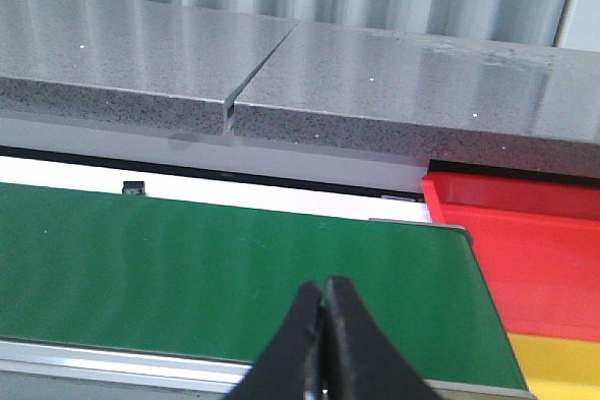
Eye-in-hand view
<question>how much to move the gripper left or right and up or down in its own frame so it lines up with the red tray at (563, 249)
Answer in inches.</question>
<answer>right by 9.1 in, down by 6.5 in</answer>
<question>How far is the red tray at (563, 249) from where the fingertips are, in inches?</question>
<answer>17.5 in</answer>
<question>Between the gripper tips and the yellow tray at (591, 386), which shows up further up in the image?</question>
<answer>the gripper tips</answer>
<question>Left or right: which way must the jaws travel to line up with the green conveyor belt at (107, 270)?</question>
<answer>left</answer>
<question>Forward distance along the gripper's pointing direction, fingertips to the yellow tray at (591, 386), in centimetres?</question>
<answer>17.2 cm</answer>
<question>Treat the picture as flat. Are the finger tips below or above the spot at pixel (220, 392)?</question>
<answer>above</answer>
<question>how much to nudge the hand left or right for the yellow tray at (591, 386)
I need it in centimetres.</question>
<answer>right by 17.6 cm</answer>
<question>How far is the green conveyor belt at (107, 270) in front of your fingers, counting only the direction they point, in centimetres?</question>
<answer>16.2 cm</answer>
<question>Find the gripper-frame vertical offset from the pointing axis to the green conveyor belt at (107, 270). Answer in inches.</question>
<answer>down by 3.3 in</answer>
